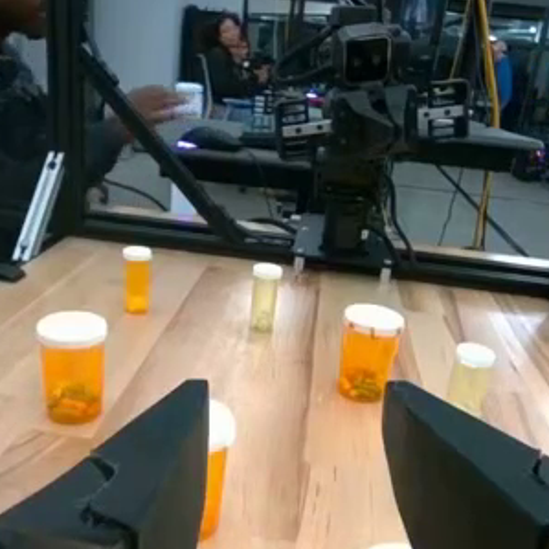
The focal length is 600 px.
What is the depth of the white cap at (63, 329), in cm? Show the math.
Actual size ≈ 4.3 cm
Opposite edges: (37, 329), (107, 329)
Size in the image = 107 − 37 = 70 px
Depth = focal length × actual size ÷ size in the image = 600 × 4.3 ÷ 70 = 36.9 cm
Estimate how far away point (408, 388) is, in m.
0.102
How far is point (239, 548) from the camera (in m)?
0.313
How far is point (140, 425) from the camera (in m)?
0.084
